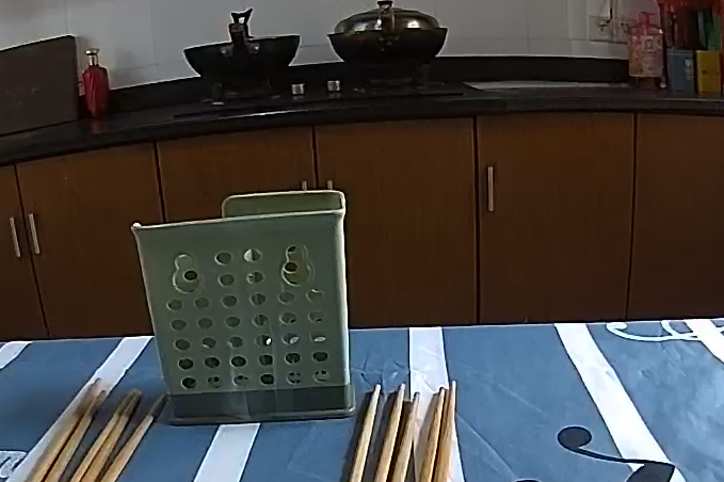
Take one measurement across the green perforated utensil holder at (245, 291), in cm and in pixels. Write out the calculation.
Physical size: about 12.3 cm
Edges: (151, 314), (346, 302)
Size in pixels = sqrt((346 - 151)^2 + (314 - 302)^2) = 195 px
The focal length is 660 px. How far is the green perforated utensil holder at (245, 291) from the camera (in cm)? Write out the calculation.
Depth = focal length * physical size / size in pixels = 660 * 12.3 / 195 = 41.6 cm
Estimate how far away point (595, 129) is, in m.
1.422
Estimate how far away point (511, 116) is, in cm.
141.7
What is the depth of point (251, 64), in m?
1.537
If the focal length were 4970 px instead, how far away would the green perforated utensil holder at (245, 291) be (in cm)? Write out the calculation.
Depth = focal length * physical size / size in pixels = 4970 * 12.3 / 195 = 313.5 cm
